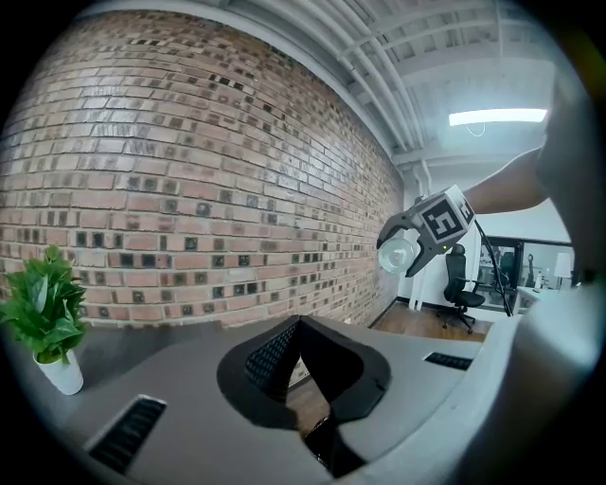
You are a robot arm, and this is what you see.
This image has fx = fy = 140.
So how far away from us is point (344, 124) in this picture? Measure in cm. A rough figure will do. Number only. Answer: 94
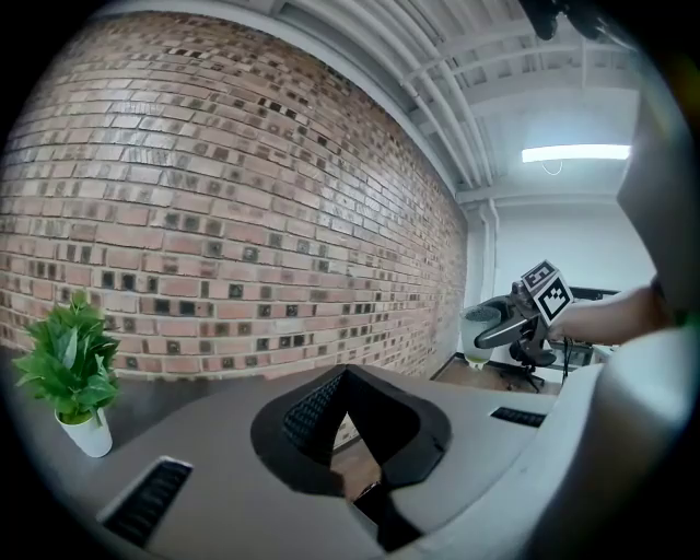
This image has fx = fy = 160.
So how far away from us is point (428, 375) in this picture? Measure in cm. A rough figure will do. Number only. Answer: 160
